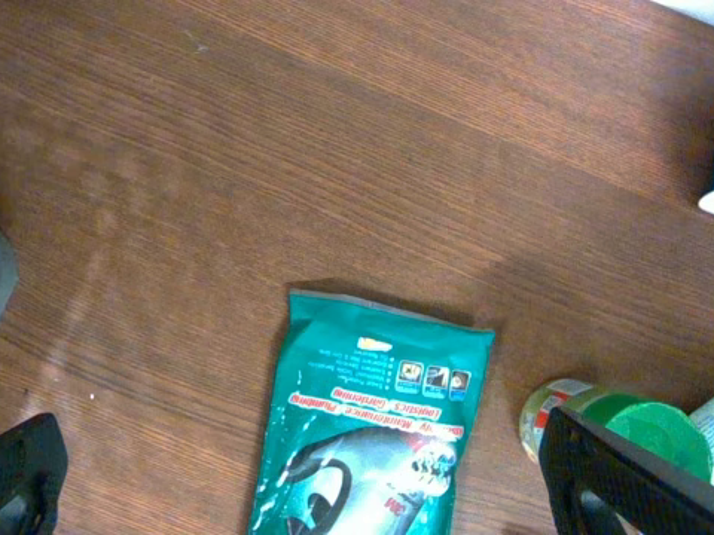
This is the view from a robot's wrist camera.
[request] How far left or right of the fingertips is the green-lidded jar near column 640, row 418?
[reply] Right: 181 millimetres.
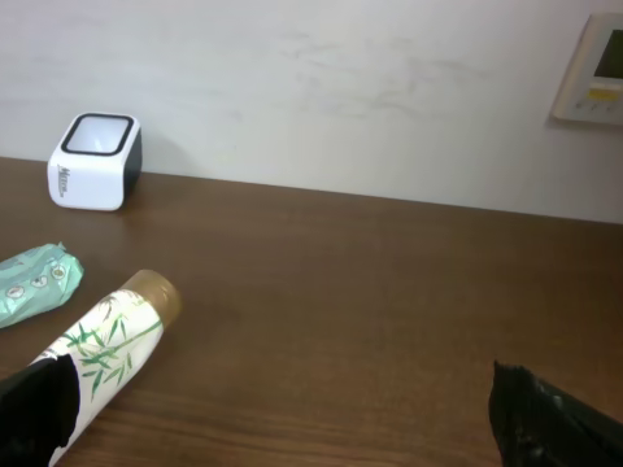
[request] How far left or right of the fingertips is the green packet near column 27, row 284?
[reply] Left: 198 millimetres.
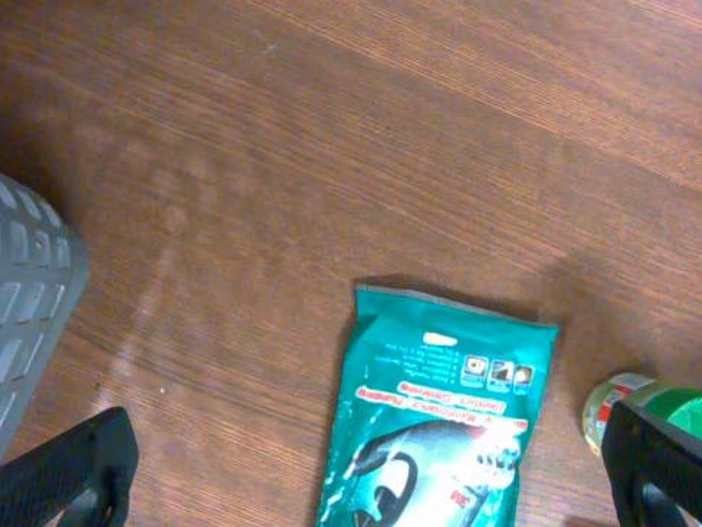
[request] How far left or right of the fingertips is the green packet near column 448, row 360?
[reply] Right: 50 millimetres.
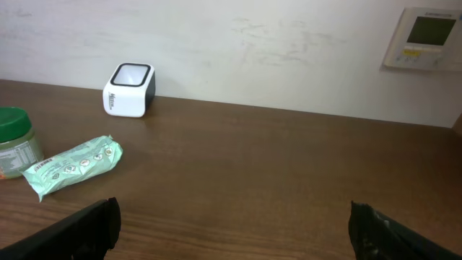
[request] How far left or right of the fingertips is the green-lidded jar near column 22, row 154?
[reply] Left: 288 millimetres.
